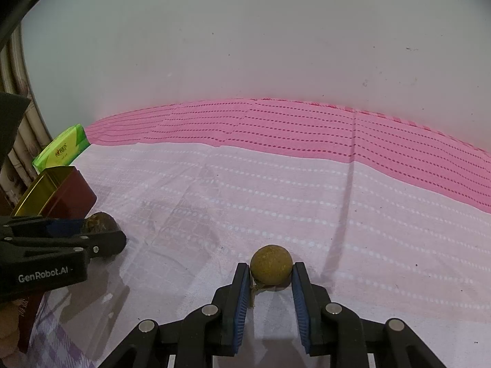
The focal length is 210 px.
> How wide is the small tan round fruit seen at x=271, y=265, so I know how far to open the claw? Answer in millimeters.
24
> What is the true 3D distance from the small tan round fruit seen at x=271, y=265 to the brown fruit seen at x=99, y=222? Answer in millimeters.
152
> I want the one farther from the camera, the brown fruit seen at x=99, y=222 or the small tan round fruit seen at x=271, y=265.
brown fruit
